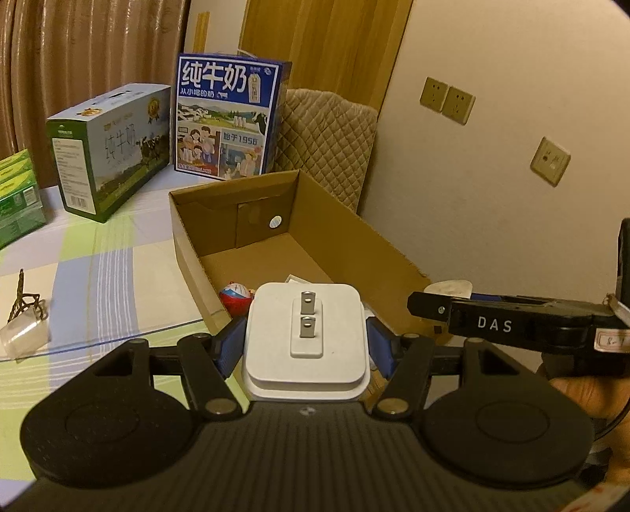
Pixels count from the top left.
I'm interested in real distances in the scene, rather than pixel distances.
The distance separating point <390, 421> and point <297, 55> is roughly 77.4 centimetres.
Point <390, 421> has a depth from the camera of 5.7 centimetres.
From the lens, point <99, 298> is about 34.4 centimetres away.
The nearer to the camera, of point <558, 252> and point <87, 161>, is point <87, 161>.
